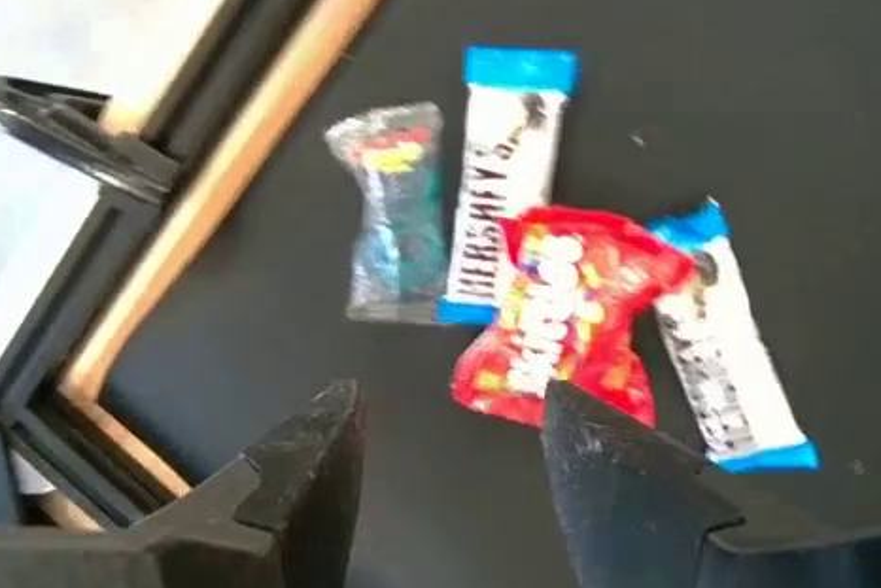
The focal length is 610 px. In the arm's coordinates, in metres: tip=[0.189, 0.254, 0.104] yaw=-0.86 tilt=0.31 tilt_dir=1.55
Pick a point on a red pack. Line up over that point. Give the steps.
Red pack: pixel (564, 320)
Going straight down, the gripper lands at: (503, 323)
Offset right in the image ≈ 0.019 m
Offset up in the image ≈ 0.002 m
Image right, in the arm's axes = (cos(yaw), sin(yaw)) = (cos(-0.86), sin(-0.86)) = (0.652, -0.758)
Image up, in the arm's axes = (-sin(yaw), cos(yaw)) = (0.758, 0.652)
Move = offset right × image right + offset up × image up = 0.019 × (0.652, -0.758) + 0.002 × (0.758, 0.652) = (0.014, -0.013) m
Target = tip + move = (0.189, 0.254) + (0.014, -0.013) = (0.203, 0.241) m
Distance to move = √(0.014² + (-0.013)²) = 0.019 m
Already lined up (within 0.02 m)? 0.019 < 0.02, so yes
